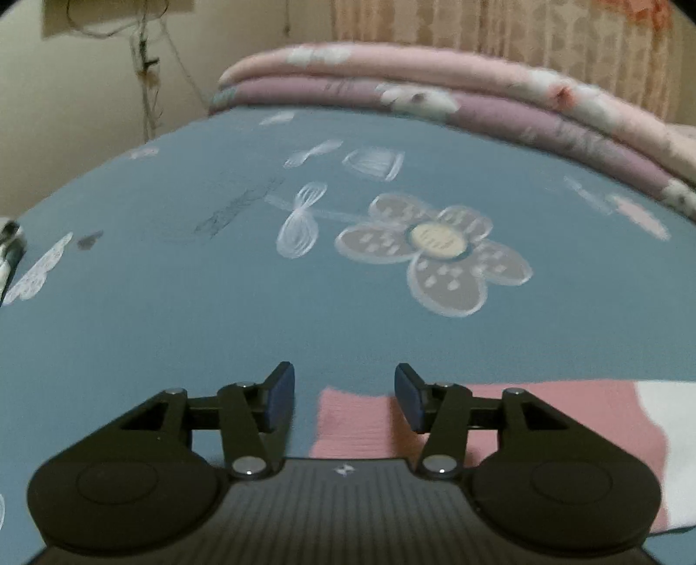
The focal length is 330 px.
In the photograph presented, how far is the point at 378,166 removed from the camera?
0.41m

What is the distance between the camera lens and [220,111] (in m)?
0.88

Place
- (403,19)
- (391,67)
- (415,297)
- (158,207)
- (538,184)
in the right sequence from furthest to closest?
(403,19) > (391,67) > (538,184) > (158,207) > (415,297)

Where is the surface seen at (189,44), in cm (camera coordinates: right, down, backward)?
(-73.9, -118.2, -107.2)

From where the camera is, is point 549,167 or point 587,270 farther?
point 549,167

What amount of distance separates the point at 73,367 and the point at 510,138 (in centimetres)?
84.1

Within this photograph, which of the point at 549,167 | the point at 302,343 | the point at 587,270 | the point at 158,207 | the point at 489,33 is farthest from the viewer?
the point at 489,33

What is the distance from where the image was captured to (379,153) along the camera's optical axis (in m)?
0.46

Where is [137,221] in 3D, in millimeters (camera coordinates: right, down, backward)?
(-241, -84, -317)

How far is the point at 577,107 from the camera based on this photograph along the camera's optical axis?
0.52 metres

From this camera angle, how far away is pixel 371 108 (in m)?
0.71

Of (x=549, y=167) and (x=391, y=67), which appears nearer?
(x=549, y=167)

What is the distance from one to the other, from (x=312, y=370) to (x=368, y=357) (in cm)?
3.5

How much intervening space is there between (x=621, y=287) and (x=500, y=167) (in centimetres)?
29.2

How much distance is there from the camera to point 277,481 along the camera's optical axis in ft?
0.18

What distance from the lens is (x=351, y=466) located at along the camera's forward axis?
2.37 inches

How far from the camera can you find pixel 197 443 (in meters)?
0.14

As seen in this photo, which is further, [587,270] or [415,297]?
[587,270]

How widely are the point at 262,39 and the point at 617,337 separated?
2164 millimetres

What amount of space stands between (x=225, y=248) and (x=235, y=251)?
0.51 inches

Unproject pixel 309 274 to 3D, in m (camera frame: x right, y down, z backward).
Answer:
(-0.027, -0.014, -0.248)

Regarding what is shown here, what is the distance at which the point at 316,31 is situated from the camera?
1.74 metres

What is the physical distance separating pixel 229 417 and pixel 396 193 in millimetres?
327
